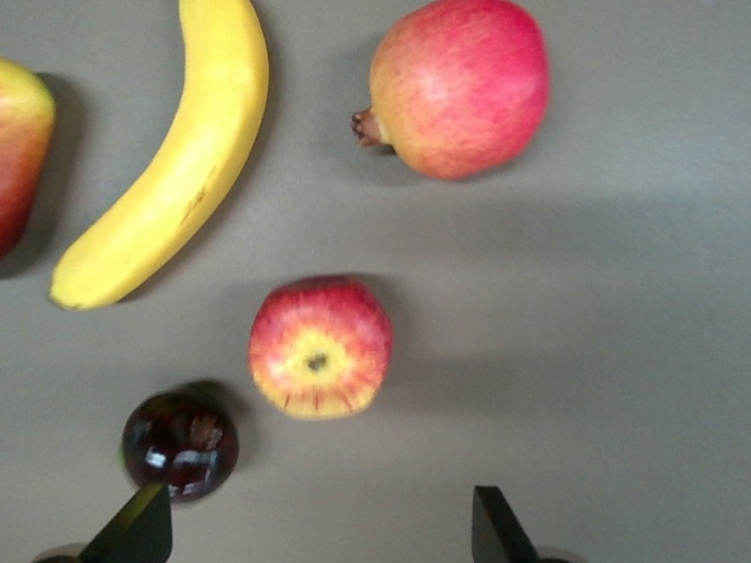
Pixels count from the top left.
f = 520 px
If the apple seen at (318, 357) slides right in the image, does the sideways gap between it and the small dark fruit seen at (180, 436) get smaller?
No.
Filling the blank in 'the small dark fruit seen at (180, 436) is to the ___ of the apple', which word makes it false, left or right?
Right.
